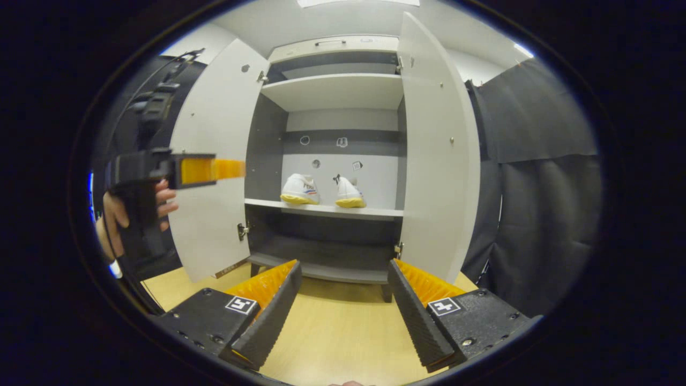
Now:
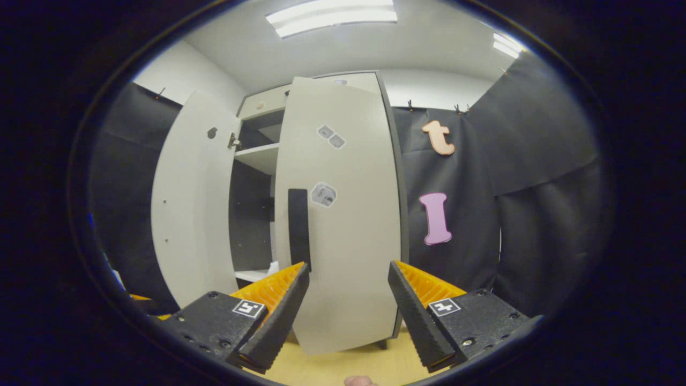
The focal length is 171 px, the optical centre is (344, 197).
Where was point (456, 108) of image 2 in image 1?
[470, 82]
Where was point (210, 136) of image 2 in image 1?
[243, 70]
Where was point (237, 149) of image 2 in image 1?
[264, 83]
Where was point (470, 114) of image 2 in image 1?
[482, 89]
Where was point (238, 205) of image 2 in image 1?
[258, 132]
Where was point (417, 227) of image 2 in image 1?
hidden
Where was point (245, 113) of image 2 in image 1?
[275, 57]
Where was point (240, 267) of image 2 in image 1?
[251, 193]
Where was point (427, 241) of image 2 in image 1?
hidden
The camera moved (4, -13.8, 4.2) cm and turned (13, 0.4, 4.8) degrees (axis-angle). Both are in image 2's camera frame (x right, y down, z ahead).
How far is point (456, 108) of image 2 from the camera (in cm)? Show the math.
In image 1: (470, 82)
Lens distortion: too large to triangulate
Depth ≈ 92.6 cm
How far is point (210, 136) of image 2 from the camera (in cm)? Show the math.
In image 1: (243, 70)
Lens distortion: too large to triangulate
Depth ≈ 35.6 cm
